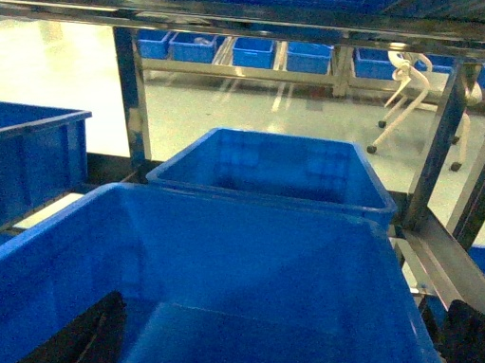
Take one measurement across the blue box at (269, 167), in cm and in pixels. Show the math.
True size ≈ 33.7 cm
Edge pixels: (181, 151), (384, 188)
Size in pixels = √((384 - 181)² + (188 - 151)²) = 206 px
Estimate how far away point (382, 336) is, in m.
0.312
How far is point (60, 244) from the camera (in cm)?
35.6
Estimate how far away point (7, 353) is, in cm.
30.4
